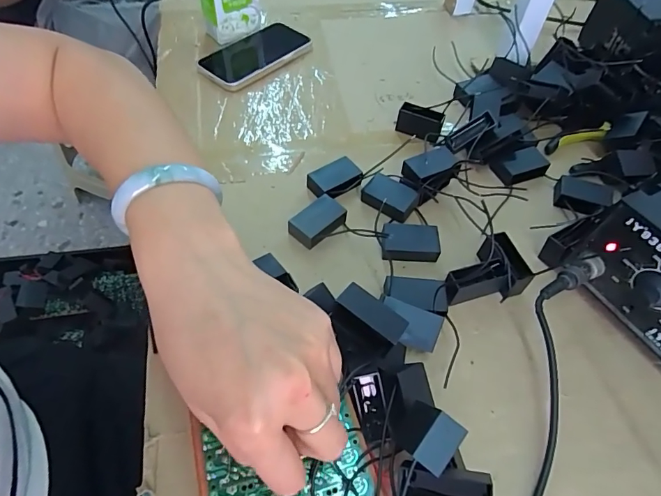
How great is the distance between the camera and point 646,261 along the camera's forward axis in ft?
1.01

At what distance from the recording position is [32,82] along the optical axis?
10.58 inches

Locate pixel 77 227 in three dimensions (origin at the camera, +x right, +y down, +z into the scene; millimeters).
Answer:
(-788, -63, 1304)

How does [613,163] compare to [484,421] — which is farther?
[613,163]

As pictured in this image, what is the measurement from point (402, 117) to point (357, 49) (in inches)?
6.43

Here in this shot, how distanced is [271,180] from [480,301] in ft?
0.74

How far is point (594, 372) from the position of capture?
0.33 metres

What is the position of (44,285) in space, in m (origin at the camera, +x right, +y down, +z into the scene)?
(-0.523, 0.069, 0.766)

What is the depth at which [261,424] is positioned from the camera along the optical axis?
0.17 metres

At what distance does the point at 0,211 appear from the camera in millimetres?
1315

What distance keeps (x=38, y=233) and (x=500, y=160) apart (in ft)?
4.47

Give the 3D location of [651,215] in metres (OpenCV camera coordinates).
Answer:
(0.225, -0.023, 0.301)

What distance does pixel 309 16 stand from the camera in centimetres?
61.0

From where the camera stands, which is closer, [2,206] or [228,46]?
[228,46]

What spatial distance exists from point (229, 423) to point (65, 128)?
23.6cm

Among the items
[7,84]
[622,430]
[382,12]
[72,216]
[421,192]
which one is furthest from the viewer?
[72,216]

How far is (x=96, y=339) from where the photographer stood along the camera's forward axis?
766mm

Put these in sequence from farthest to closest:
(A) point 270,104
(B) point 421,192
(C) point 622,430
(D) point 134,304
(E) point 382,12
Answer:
(D) point 134,304, (E) point 382,12, (A) point 270,104, (B) point 421,192, (C) point 622,430

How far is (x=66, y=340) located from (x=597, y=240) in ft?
2.67

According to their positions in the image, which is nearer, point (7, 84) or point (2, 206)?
point (7, 84)

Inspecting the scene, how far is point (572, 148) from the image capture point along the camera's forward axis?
1.540 ft

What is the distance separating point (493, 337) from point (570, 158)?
0.24 metres

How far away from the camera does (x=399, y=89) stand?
1.718 ft
